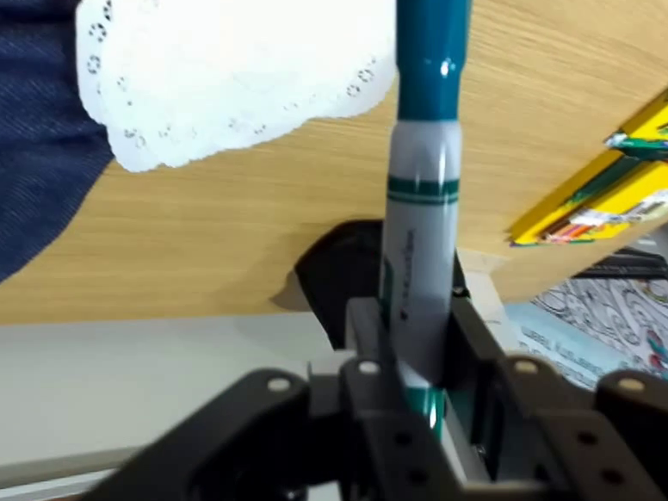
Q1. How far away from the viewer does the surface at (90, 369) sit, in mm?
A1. About 769 mm from the camera.

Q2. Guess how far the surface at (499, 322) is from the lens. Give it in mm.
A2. Somewhere near 1082 mm.

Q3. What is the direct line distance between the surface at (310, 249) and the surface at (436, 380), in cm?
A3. roughly 63.9 cm

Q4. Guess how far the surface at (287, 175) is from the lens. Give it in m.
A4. That's 0.627 m.

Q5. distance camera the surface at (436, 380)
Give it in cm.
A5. 16.1 cm or so.

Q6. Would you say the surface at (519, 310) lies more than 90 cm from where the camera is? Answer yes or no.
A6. Yes

